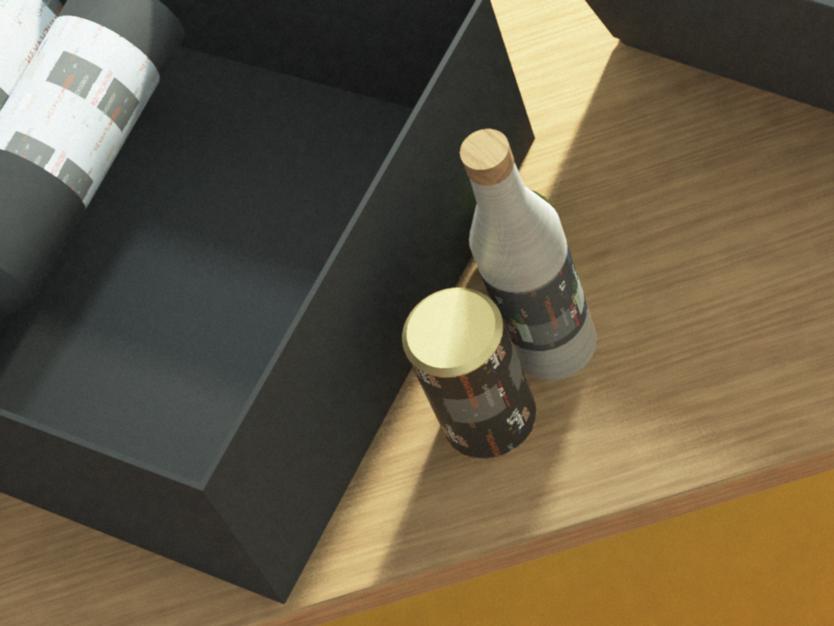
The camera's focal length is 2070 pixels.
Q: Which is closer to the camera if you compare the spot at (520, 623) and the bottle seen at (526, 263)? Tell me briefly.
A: the bottle seen at (526, 263)
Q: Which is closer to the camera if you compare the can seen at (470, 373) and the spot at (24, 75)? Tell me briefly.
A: the can seen at (470, 373)
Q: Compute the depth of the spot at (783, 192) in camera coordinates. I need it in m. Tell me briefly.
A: 1.46 metres, roughly.
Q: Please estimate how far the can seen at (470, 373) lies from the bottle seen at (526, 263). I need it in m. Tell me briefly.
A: Approximately 0.08 metres.
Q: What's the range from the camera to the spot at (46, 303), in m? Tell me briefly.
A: Roughly 1.56 metres from the viewpoint.
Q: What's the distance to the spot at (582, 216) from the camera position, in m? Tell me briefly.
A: The depth is 1.49 metres.
